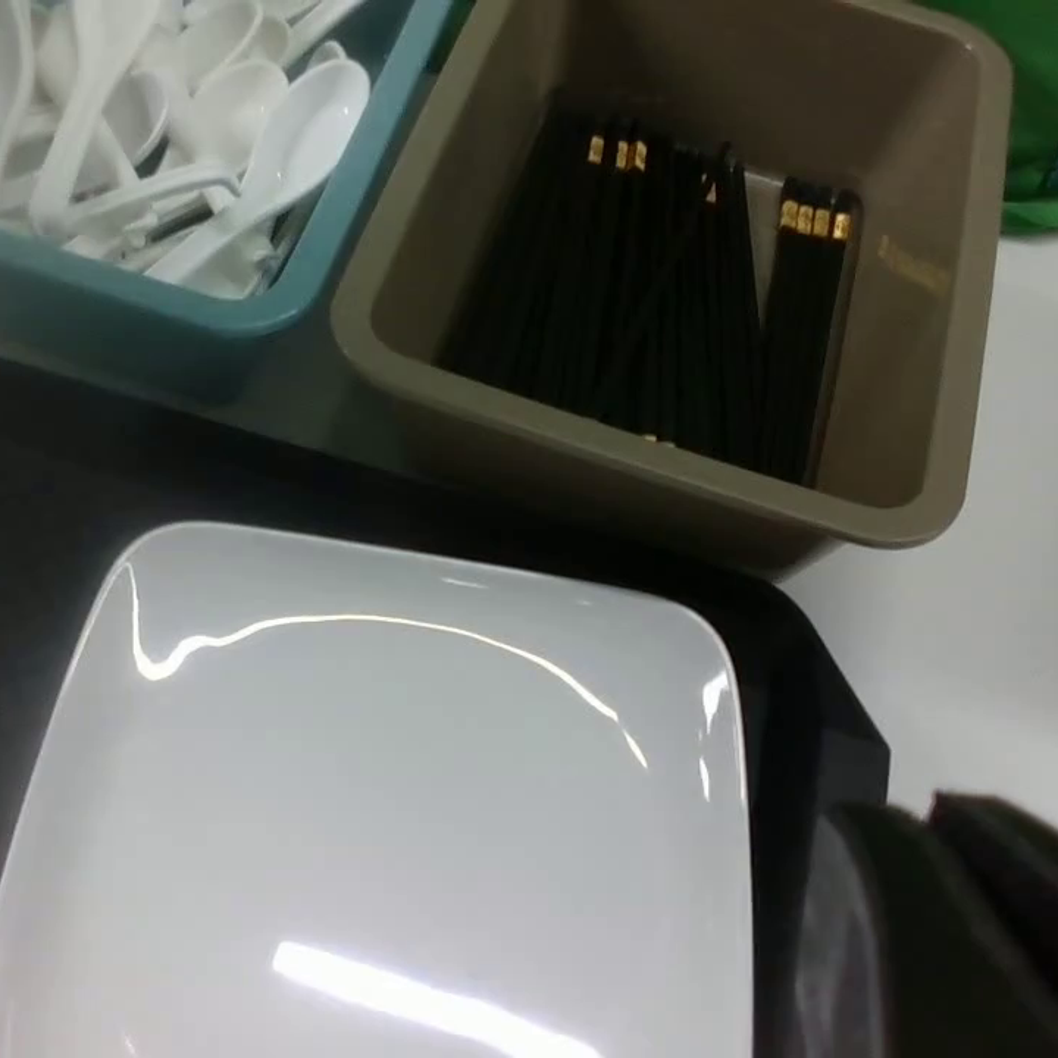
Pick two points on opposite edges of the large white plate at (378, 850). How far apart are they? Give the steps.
Physical span ≈ 24.5 cm
Opposite edges: (28, 791), (744, 791)
Apparent span = 744 - 28 = 716 px
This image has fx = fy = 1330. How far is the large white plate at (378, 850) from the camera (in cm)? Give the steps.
Depth = focal length * physical span / apparent span = 1330 * 24.5 / 716 = 45.5 cm
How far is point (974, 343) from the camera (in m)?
0.497
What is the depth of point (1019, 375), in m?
0.626
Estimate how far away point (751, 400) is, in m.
0.574
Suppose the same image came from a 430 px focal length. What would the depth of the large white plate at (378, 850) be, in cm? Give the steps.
Depth = focal length * physical span / apparent span = 430 * 24.5 / 716 = 14.7 cm
